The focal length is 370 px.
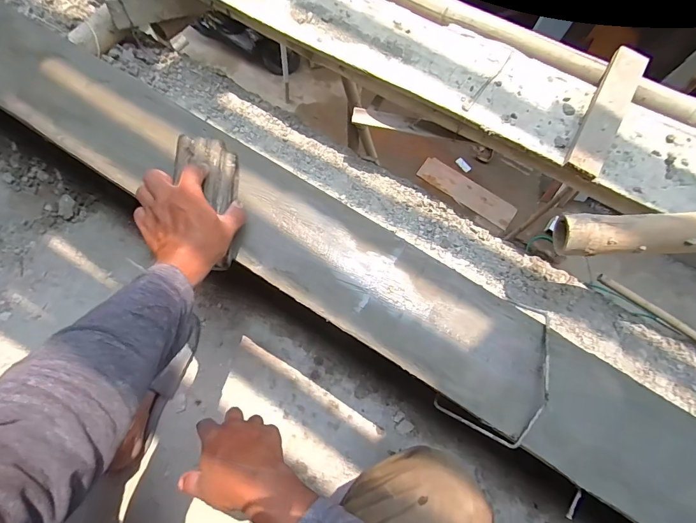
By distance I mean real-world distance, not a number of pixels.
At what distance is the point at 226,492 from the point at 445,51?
0.721 metres

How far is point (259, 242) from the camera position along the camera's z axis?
1.629ft

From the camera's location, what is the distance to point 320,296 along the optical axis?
0.480m

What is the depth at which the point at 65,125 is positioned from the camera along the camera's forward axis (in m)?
0.530

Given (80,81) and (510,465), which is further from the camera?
(510,465)

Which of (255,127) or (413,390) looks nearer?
(413,390)

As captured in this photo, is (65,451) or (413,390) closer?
(65,451)

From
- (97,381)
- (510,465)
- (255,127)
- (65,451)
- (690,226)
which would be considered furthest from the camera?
(255,127)

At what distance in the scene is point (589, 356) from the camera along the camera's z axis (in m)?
0.451

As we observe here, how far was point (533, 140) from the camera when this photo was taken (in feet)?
2.011

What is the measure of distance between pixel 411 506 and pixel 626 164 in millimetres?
601

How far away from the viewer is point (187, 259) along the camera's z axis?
1.290 ft

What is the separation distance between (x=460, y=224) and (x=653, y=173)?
1.018 feet

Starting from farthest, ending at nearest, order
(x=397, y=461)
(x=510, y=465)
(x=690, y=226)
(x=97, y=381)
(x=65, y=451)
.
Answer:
(x=510, y=465), (x=690, y=226), (x=397, y=461), (x=97, y=381), (x=65, y=451)

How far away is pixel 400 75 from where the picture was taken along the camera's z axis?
64.2cm

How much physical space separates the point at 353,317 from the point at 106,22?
828 millimetres

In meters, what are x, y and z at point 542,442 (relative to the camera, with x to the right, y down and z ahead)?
(0.227, 0.211, 0.436)

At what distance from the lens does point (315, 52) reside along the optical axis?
684 millimetres

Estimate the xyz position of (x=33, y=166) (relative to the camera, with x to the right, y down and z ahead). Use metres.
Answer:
(-0.613, -0.184, 0.728)

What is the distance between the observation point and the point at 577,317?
2.281ft

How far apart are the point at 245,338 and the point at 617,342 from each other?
0.682 meters

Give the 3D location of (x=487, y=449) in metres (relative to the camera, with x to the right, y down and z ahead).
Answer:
(0.237, 0.318, 0.634)

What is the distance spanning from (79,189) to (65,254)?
0.129 m
